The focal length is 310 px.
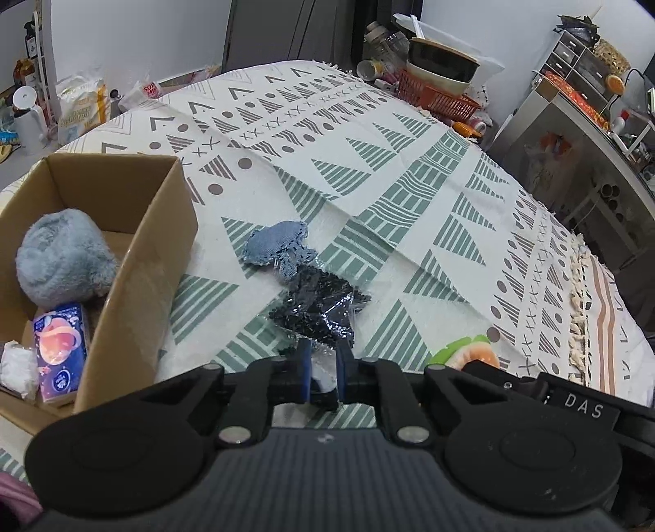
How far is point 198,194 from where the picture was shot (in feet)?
0.96

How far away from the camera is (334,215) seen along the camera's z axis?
0.970 feet

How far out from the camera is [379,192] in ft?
1.17

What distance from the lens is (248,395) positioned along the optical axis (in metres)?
0.08

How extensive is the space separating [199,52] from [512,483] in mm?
1673

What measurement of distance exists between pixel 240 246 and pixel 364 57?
68.4 cm

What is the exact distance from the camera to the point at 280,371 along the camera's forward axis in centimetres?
10.0

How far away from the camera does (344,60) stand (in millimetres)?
641

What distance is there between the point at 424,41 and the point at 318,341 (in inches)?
23.02

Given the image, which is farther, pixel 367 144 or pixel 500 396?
pixel 367 144

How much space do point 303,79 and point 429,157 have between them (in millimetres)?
279

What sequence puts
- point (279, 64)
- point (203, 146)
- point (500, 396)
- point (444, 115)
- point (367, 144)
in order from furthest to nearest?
1. point (444, 115)
2. point (279, 64)
3. point (367, 144)
4. point (203, 146)
5. point (500, 396)

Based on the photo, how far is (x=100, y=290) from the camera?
181mm

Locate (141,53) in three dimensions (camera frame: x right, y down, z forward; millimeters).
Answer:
(-771, -927, 855)

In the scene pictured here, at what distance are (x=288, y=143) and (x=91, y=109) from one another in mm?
945

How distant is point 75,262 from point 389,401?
0.21 m

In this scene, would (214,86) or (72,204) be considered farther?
(214,86)

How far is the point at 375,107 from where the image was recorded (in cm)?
48.2

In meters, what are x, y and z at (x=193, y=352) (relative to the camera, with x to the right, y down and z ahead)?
(-0.096, 0.058, 0.204)

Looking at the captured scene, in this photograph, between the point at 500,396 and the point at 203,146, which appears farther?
the point at 203,146

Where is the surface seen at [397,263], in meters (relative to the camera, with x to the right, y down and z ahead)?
(0.069, -0.009, 0.283)

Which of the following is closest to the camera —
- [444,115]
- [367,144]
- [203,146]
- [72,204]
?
[72,204]

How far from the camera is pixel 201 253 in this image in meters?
0.26
